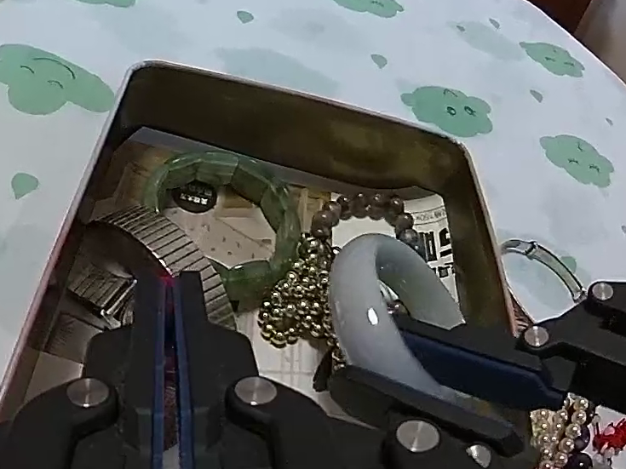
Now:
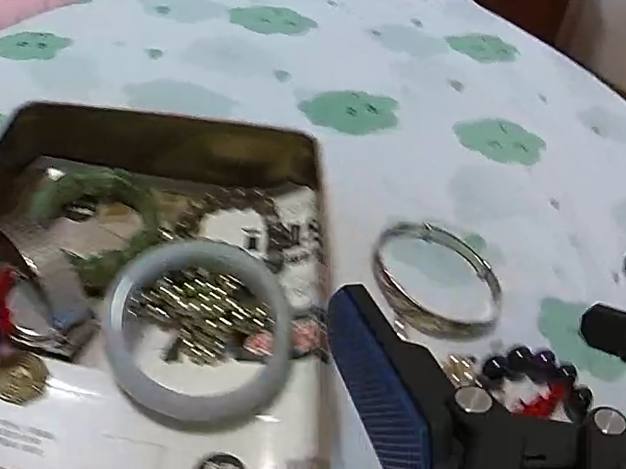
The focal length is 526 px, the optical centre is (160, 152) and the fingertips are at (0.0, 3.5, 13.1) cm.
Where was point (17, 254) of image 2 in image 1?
[143, 252]
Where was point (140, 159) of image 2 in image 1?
[252, 141]
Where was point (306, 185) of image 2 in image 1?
[436, 193]
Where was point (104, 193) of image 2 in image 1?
[221, 181]
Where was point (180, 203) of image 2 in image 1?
[305, 200]
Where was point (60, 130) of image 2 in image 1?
[171, 99]
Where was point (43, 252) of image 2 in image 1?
[177, 252]
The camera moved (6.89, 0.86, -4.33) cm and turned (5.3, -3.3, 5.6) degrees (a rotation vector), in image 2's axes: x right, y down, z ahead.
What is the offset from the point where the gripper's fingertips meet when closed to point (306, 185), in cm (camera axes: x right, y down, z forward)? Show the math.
In image 1: (436, 193)
Lens distortion: too large to triangulate
Depth ~ 25.2 cm
Right of the camera ~ 7.2 cm
Down from the camera ~ 1.7 cm
From the fingertips = (right, down, depth) - fingertips = (7.2, 1.7, 25.2) - (0.0, 3.5, 13.1) = (7.2, -1.8, 12.1) cm
Between the fingers? no
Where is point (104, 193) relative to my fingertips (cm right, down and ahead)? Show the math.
In image 1: (221, 181)
Lens distortion: small
Corrected for the turn = (221, 181) rotated by (-5.3, 3.3, -5.6) degrees = (258, 223)
Disparity in x = 258 - 104 = 154 px
Pixels from centre = 258 - 160 = 98 px
Depth = (focal length * move right - pixels from centre * move ahead) / disparity = (526 * 6.89 - 98 * (-4.33)) / 154 = (3624.14 - (-424.34)) / 154 = 4048.48 / 154 = 26.3 cm
Right of the camera = (x - centre x) * depth / focal length = (104 - 160) * 26.3 / 526 = -2.8 cm
Down from the camera = (y - centre y) * depth / focal length = (193 - 152) * 26.3 / 526 = 2.0 cm
From the fingertips = (right, down, depth) - fingertips = (-2.8, 2.0, 26.3) - (0.0, 3.5, 13.1) = (-2.8, -1.5, 13.2) cm
Between the fingers? no
